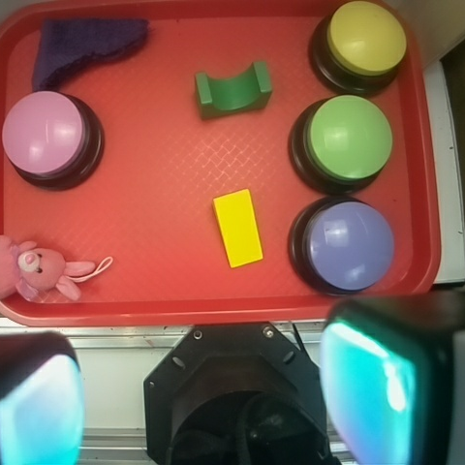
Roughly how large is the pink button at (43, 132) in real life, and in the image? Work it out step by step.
True size ~ 6.9 cm
Endpoints: (6, 151), (79, 115)
Apparent size = sqrt((79 - 6)**2 + (151 - 115)**2) = 81 px
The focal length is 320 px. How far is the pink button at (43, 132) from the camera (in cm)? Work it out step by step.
Distance from the camera = focal length * true size / apparent size = 320 * 6.9 / 81 = 27.3 cm
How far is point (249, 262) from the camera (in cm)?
27.9
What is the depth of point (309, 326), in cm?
28.5
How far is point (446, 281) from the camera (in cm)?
29.8
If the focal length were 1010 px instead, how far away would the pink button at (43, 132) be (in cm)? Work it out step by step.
Distance from the camera = focal length * true size / apparent size = 1010 * 6.9 / 81 = 86.0 cm
